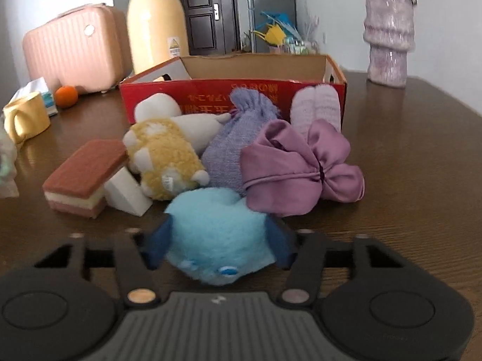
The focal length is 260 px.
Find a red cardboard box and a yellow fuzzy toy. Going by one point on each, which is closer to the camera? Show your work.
Red cardboard box: at (200, 84), depth ≈ 33.6 cm
Yellow fuzzy toy: at (169, 166), depth ≈ 20.9 cm
Depths: 20.9 < 33.6
Answer: yellow fuzzy toy
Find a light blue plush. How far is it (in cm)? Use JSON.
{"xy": [218, 244], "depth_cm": 13.2}
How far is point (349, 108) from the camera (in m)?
0.402
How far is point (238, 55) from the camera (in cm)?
52.5
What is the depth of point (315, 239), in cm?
9.7
